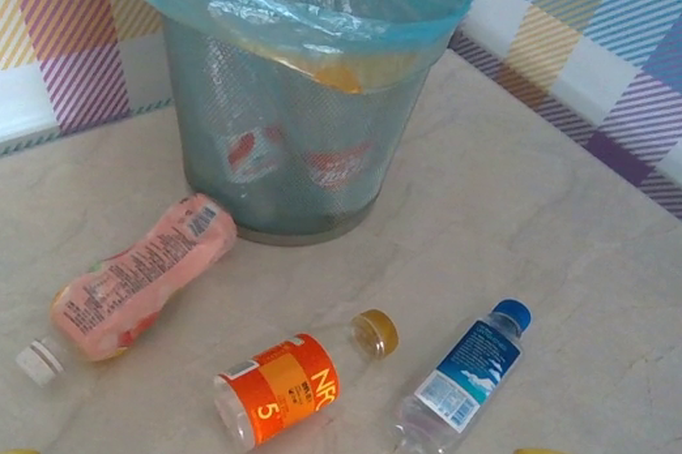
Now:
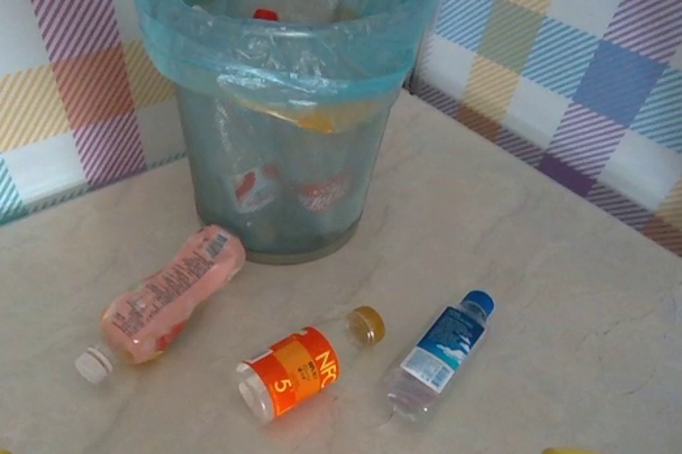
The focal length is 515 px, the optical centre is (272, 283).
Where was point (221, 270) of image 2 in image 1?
[205, 252]
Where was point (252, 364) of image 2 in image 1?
[232, 381]
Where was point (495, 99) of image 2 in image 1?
[546, 62]
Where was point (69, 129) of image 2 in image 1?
[36, 60]
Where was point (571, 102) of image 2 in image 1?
[640, 72]
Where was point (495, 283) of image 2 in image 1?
[531, 288]
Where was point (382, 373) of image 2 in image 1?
[390, 396]
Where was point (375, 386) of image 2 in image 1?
[380, 408]
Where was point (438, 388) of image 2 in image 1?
[459, 426]
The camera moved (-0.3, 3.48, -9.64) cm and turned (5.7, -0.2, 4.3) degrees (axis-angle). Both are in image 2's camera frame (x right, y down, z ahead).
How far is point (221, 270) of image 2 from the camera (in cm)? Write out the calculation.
In image 1: (205, 252)
Lens distortion: small
Corrected for the turn = (205, 252) rotated by (-5.7, 0.2, -4.3) degrees = (207, 308)
Shift in y = 308 - 270 = 38 px
Pixels from centre = 308 - 283 = 25 px
Depth = (focal length · move down - pixels from centre · move ahead) / shift = (515 · 3.48 - 25 · (-9.64)) / 38 = (1792.2 - (-241)) / 38 = 2033.2 / 38 = 53.5 cm
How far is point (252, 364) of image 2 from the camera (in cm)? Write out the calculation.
In image 1: (232, 381)
Lens distortion: small
Corrected for the turn = (232, 381) rotated by (-5.7, 0.2, -4.3) degrees = (242, 438)
Shift in y = 438 - 364 = 74 px
Pixels from centre = 438 - 283 = 155 px
Depth = (focal length · move down - pixels from centre · move ahead) / shift = (515 · 3.48 - 155 · (-9.64)) / 74 = (1792.2 - (-1494.2)) / 74 = 3286.4 / 74 = 44.4 cm
